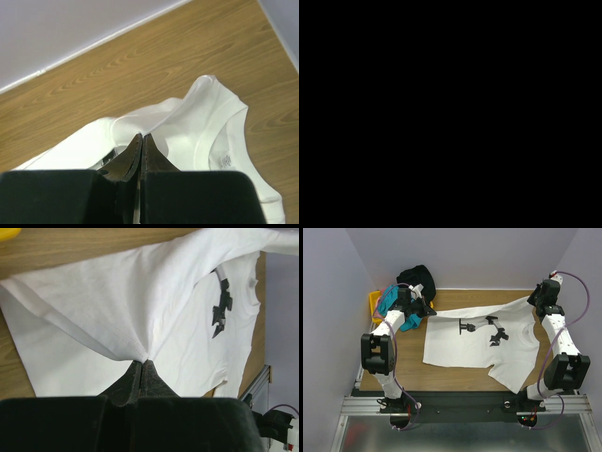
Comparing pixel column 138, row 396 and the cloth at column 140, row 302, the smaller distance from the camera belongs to pixel column 138, row 396.
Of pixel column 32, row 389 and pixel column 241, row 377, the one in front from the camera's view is pixel column 32, row 389.
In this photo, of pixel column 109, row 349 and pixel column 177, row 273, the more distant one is pixel column 177, row 273.
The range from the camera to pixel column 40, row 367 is twenty-one centimetres.
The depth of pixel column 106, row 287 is twenty-two centimetres.
